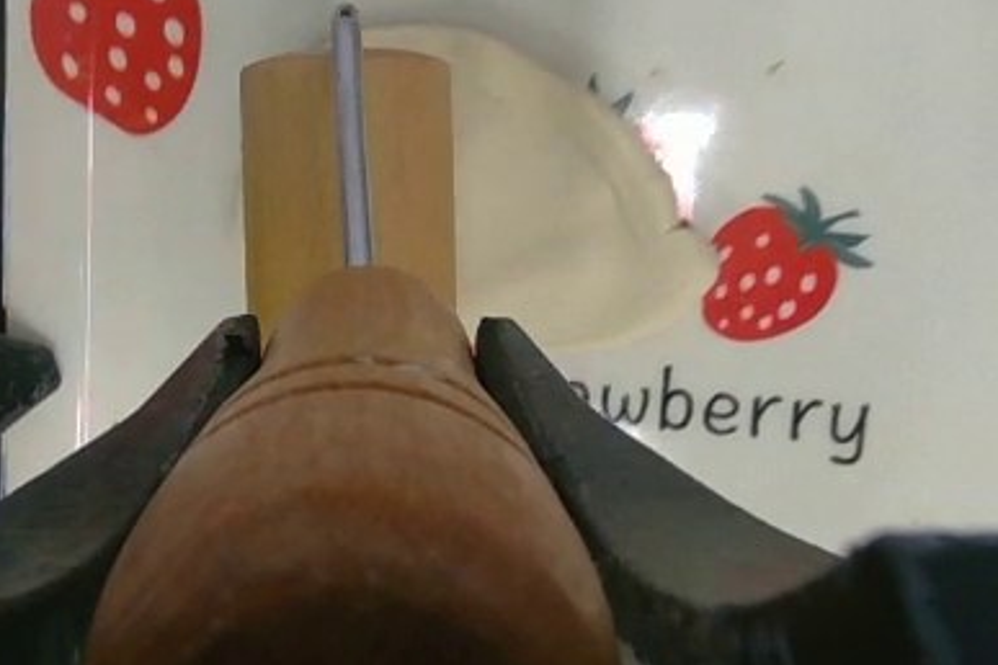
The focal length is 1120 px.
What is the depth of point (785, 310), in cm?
28.1
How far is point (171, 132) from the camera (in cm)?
30.2
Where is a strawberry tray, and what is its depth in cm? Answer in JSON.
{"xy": [996, 9], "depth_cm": 26.4}
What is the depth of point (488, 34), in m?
0.28
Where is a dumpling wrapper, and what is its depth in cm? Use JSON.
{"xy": [578, 253], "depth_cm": 28.6}
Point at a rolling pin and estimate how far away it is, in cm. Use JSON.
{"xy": [352, 658], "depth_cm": 6.7}
